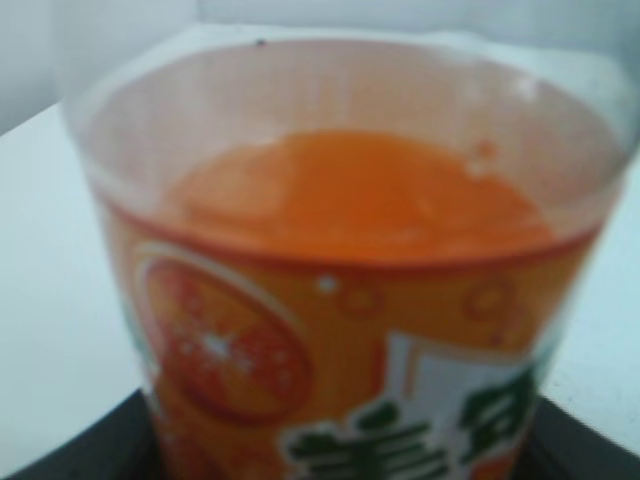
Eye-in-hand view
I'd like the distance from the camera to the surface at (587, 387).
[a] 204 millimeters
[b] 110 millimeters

a

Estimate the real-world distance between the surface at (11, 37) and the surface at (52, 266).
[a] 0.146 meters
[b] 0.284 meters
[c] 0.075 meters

b

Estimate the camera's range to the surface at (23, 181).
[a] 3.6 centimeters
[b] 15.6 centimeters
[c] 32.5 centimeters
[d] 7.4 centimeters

c

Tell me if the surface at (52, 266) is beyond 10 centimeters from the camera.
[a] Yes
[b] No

a

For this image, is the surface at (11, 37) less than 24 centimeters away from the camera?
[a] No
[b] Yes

a

